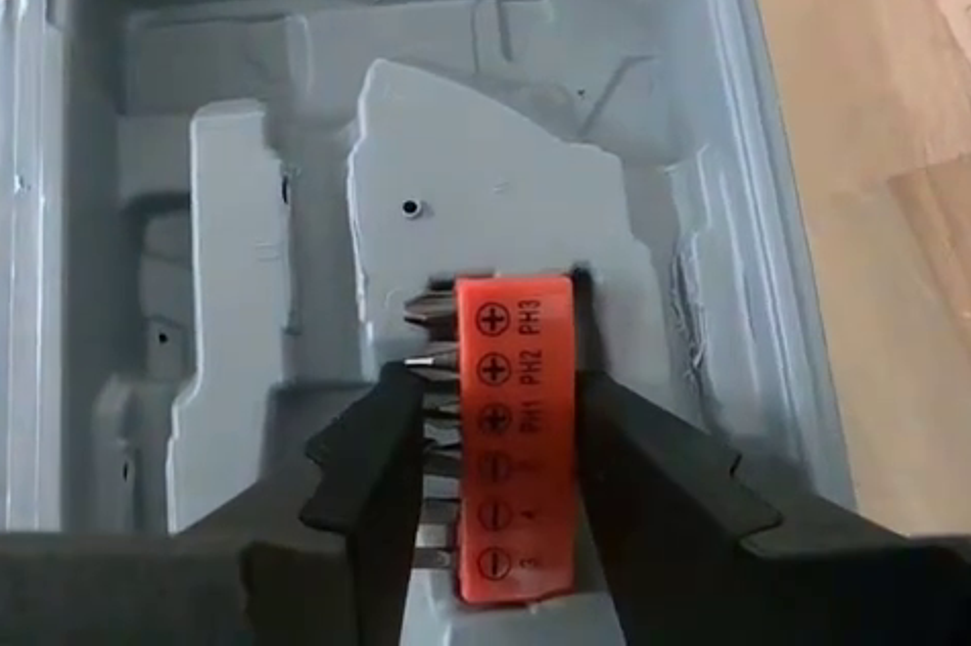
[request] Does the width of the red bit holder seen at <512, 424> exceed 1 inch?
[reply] no
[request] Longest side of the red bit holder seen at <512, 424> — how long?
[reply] Roughly 4.5 centimeters.
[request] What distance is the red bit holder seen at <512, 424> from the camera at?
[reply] Somewhere near 9.1 centimeters.
